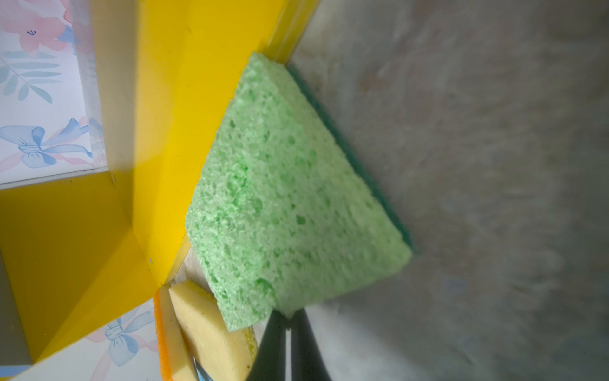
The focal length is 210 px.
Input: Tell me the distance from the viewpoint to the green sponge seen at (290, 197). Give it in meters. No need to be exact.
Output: Approximately 0.07 m.
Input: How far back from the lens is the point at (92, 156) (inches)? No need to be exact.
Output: 22 in, roughly.
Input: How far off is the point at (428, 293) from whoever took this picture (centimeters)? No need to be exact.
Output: About 6 cm from the camera.
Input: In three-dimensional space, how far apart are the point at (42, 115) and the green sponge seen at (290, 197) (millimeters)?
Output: Just about 616 mm.
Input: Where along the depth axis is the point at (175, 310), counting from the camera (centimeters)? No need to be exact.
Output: About 22 cm.
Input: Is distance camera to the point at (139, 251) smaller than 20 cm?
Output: No.
